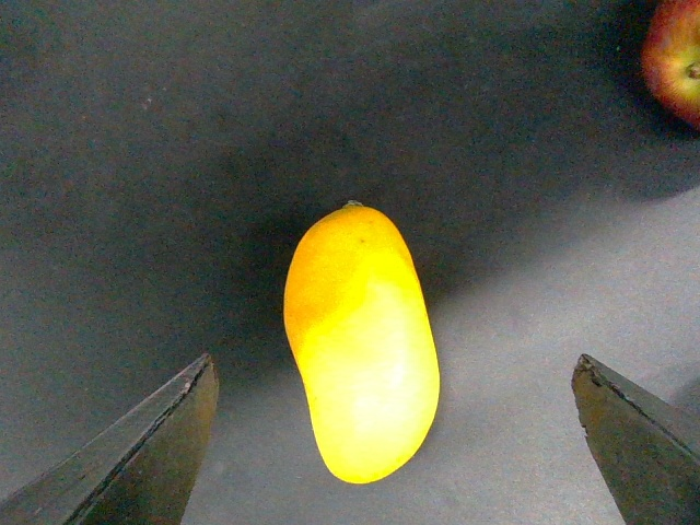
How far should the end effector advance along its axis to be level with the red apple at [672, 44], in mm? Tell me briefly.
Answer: Roughly 127 millimeters.
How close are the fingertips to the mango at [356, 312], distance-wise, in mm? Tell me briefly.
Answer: 70 millimeters from the fingertips.
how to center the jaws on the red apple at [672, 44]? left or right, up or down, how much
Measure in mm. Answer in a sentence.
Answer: Adjust 125 millimeters to the right and 60 millimeters up.
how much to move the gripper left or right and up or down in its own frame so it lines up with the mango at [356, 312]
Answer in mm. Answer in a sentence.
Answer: The alignment correction needed for the mango at [356, 312] in the tool frame is 6 millimeters to the left and 30 millimeters down.
